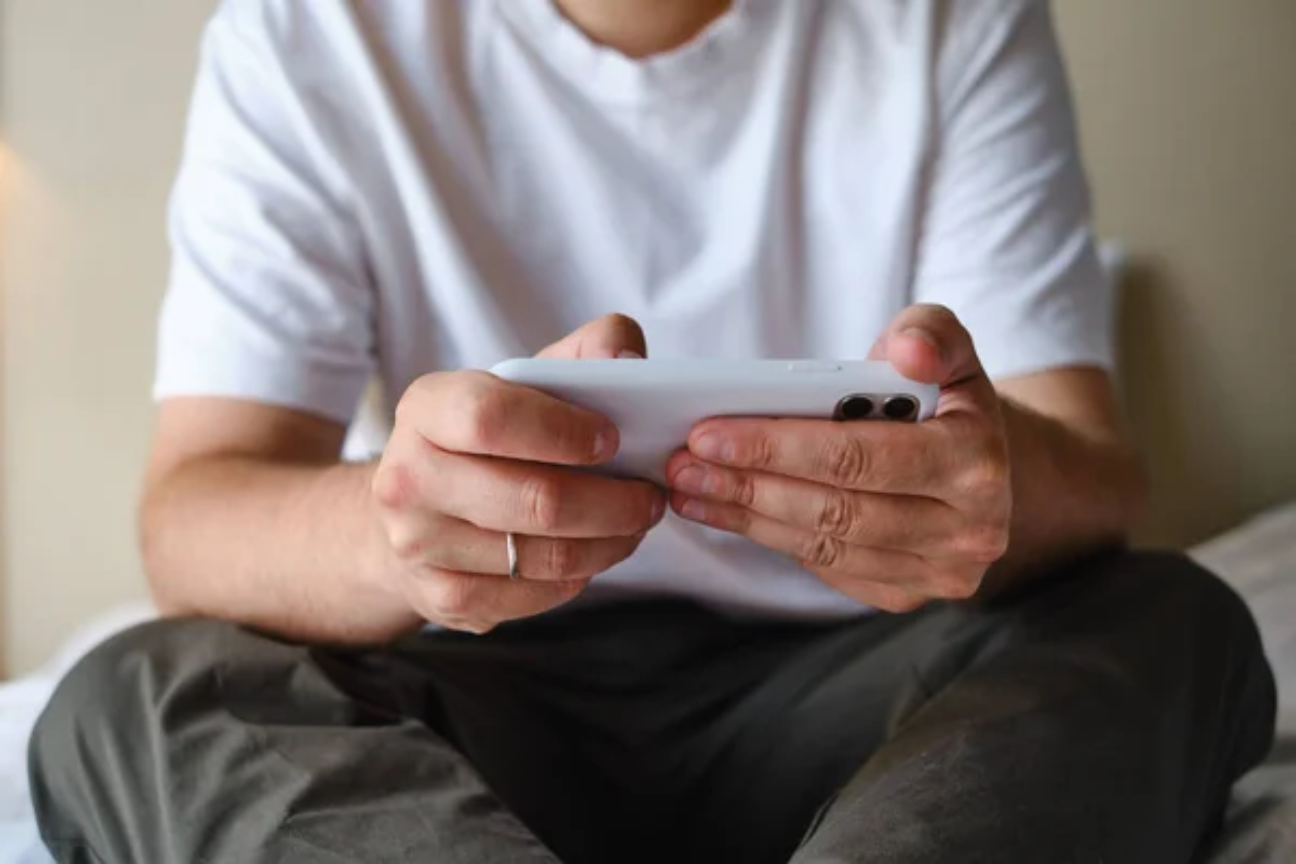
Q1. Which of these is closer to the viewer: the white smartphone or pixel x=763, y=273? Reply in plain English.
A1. Depth-wise, of the white smartphone and pixel x=763, y=273, the nearer is the white smartphone.

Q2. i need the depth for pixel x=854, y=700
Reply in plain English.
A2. The depth of pixel x=854, y=700 is 88.7 centimetres.

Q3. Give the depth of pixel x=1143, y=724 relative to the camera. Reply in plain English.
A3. The range from the camera to pixel x=1143, y=724 is 78.9 centimetres.

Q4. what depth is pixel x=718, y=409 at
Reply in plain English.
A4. The depth of pixel x=718, y=409 is 71.3 centimetres.

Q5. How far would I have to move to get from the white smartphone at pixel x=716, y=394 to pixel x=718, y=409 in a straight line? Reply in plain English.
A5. A straight line from the white smartphone at pixel x=716, y=394 to pixel x=718, y=409 would be 1.2 centimetres long.

